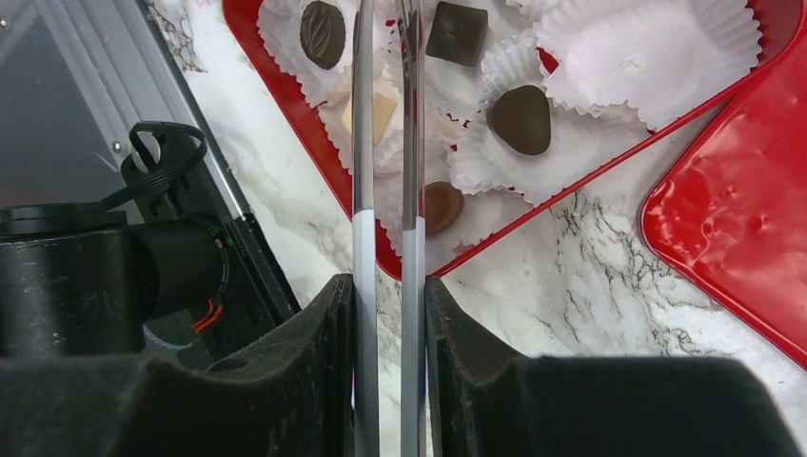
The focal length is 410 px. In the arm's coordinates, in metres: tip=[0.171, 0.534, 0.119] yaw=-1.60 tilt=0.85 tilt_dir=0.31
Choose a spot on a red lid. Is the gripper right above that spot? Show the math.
Red lid: pixel (743, 190)
Going straight down, the gripper lands at: (452, 251)
Offset right in the picture ≈ 0.135 m
Offset up in the picture ≈ 0.033 m
Picture right, in the arm's axes = (cos(yaw), sin(yaw)) = (cos(-1.60), sin(-1.60)) = (-0.029, -1.000)
Picture up, in the arm's axes = (-sin(yaw), cos(yaw)) = (1.000, -0.029)
Move = offset right * picture right + offset up * picture up = 0.135 * (-0.029, -1.000) + 0.033 * (1.000, -0.029) = (0.029, -0.136) m
Target = tip + move = (0.171, 0.534) + (0.029, -0.136) = (0.200, 0.398) m
Length of the move = sqrt(0.029^2 + (-0.136)^2) = 0.139 m
Lined up (within 0.02 m)? 0.139 >= 0.02, so no
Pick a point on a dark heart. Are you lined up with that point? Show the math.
Dark heart: pixel (520, 119)
Going straight down, the gripper lands at: (452, 251)
Offset right in the picture ≈ 0.037 m
Offset up in the picture ≈ 0.068 m
Picture right, in the arm's axes = (cos(yaw), sin(yaw)) = (cos(-1.60), sin(-1.60)) = (-0.029, -1.000)
Picture up, in the arm's axes = (-sin(yaw), cos(yaw)) = (1.000, -0.029)
Move = offset right * picture right + offset up * picture up = 0.037 * (-0.029, -1.000) + 0.068 * (1.000, -0.029) = (0.067, -0.039) m
Target = tip + move = (0.171, 0.534) + (0.067, -0.039) = (0.238, 0.495) m
Length of the move = sqrt(0.067^2 + (-0.039)^2) = 0.078 m
Lined up (within 0.02 m)? 0.078 >= 0.02, so no
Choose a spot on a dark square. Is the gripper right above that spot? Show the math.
Dark square: pixel (459, 30)
Going straight down, the gripper lands at: (452, 251)
Offset right in the picture ≈ 0.007 m
Offset up in the picture ≈ 0.113 m
Picture right, in the arm's axes = (cos(yaw), sin(yaw)) = (cos(-1.60), sin(-1.60)) = (-0.029, -1.000)
Picture up, in the arm's axes = (-sin(yaw), cos(yaw)) = (1.000, -0.029)
Move = offset right * picture right + offset up * picture up = 0.007 * (-0.029, -1.000) + 0.113 * (1.000, -0.029) = (0.113, -0.010) m
Target = tip + move = (0.171, 0.534) + (0.113, -0.010) = (0.284, 0.524) m
Length of the move = sqrt(0.113^2 + (-0.010)^2) = 0.113 m
Lined up (within 0.02 m)? 0.113 >= 0.02, so no
